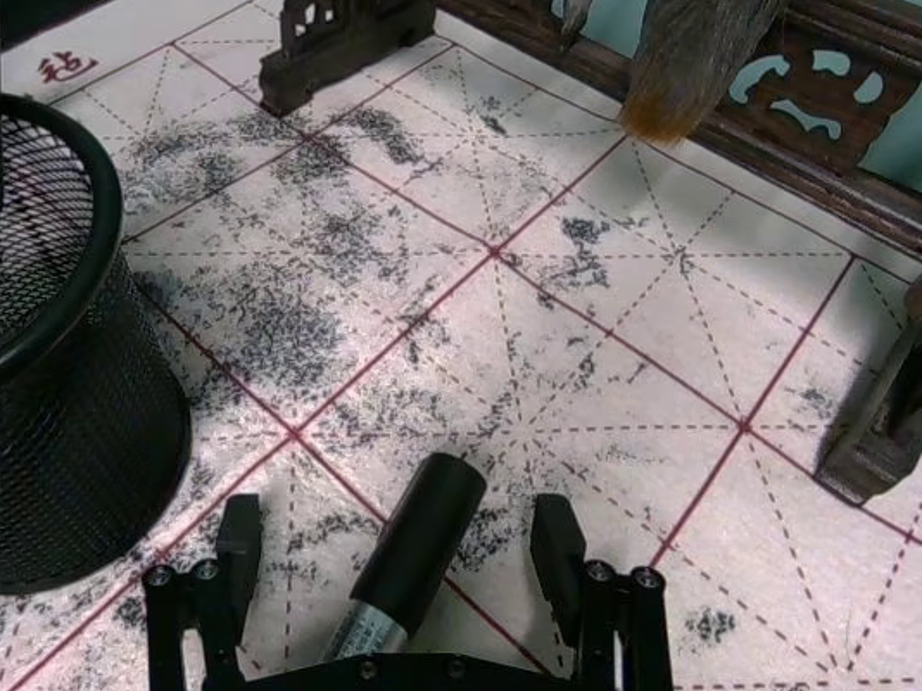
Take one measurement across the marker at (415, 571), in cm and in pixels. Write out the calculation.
Physical span ≈ 1.8 cm
Opposite edges: (374, 551), (439, 583)
Span in pixels = √((439 − 374)² + (583 − 551)²) = 72 px
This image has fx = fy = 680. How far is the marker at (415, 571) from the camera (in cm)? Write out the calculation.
Depth = focal length × physical span ÷ span in pixels = 680 × 1.8 ÷ 72 = 17.0 cm
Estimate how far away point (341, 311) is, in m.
0.234
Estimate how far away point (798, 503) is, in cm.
19.7
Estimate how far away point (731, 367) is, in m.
0.224
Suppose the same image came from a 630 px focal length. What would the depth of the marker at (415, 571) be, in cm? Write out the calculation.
Depth = focal length × physical span ÷ span in pixels = 630 × 1.8 ÷ 72 = 15.8 cm
